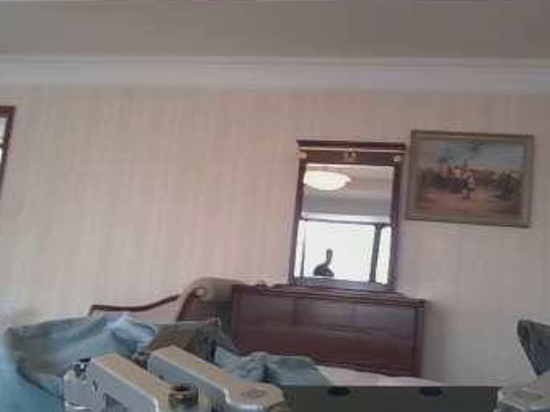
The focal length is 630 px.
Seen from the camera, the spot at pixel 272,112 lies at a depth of 445 cm.
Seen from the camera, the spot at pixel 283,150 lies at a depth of 438 cm.
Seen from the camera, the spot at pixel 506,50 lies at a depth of 385 cm.
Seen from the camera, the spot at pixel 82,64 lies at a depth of 491 cm.
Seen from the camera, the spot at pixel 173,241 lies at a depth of 451 cm.
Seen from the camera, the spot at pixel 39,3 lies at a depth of 393 cm.
